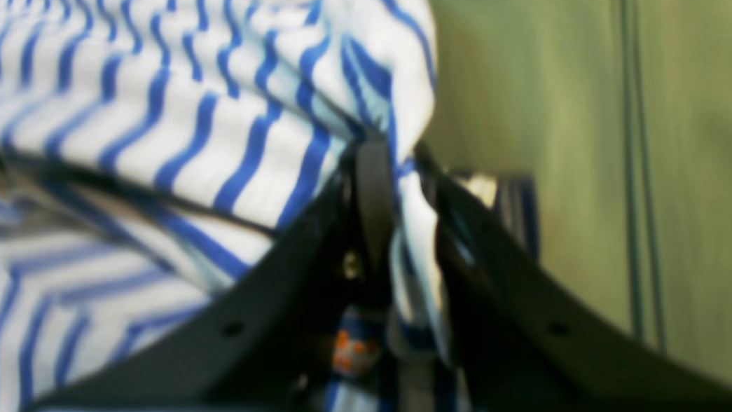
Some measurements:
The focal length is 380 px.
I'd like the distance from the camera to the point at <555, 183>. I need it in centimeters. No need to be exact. I'd say 14 centimeters.
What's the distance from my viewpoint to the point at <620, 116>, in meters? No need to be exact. The point at <620, 116> sits about 0.14 meters away.
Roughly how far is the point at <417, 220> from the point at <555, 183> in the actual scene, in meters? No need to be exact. 0.07 meters
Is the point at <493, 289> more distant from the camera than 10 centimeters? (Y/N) N
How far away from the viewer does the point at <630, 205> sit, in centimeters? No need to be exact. 13 centimeters from the camera.
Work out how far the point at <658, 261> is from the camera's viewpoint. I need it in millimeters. About 119 millimeters.
